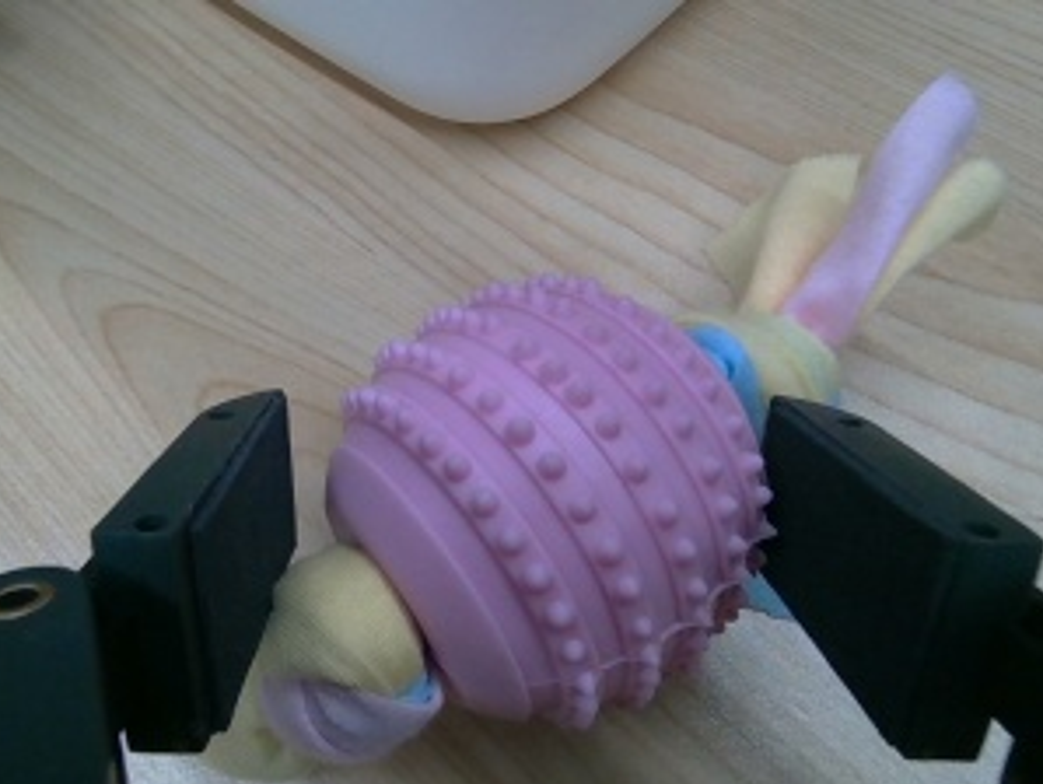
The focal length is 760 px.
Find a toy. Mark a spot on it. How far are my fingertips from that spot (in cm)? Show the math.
Where the fingertips would meet: at (520, 463), depth ≈ 11.2 cm
Toy: at (547, 484), depth ≈ 7.1 cm
Ahead = object depth − fingertip depth = 7.1 − 11.2 = -4.1 cm
Right of the fingertips ≈ -0.1 cm
Down from the fingertips ≈ 0.0 cm
Total distance = √(ahead² + right² + down²) = √((-4.1)² + (-0.1)² + 0.0²) = 4.1 cm
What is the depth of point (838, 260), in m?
0.111
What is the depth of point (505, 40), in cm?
14.1
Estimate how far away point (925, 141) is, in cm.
9.2
